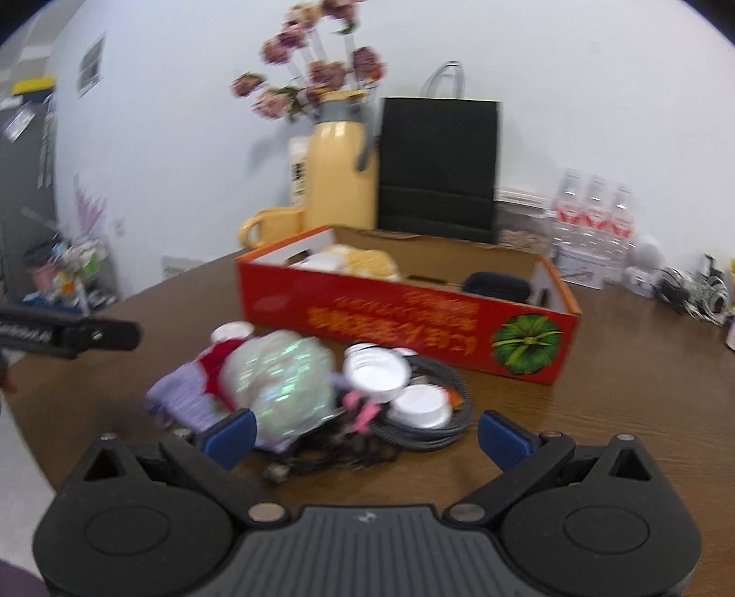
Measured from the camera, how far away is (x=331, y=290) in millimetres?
305

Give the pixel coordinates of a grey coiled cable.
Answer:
(458,428)

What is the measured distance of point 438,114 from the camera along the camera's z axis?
1.873 feet

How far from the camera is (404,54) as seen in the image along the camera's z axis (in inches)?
24.08

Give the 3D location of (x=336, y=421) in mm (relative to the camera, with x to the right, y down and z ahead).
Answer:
(-21, 56, 208)

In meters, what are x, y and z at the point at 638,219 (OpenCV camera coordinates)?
(0.607, -0.253, 0.560)

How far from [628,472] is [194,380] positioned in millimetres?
280

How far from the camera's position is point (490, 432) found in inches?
4.79

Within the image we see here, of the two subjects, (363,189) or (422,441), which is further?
(363,189)

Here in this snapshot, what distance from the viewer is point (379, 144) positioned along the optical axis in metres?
0.644

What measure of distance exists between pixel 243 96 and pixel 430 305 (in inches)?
29.55

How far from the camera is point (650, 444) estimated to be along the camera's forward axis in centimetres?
20.1

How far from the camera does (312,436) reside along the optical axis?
0.631 feet

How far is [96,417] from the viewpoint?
0.208m

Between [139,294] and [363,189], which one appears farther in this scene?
[363,189]

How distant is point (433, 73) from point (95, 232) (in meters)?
1.856

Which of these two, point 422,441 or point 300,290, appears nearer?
point 422,441

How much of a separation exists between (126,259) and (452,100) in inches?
62.05
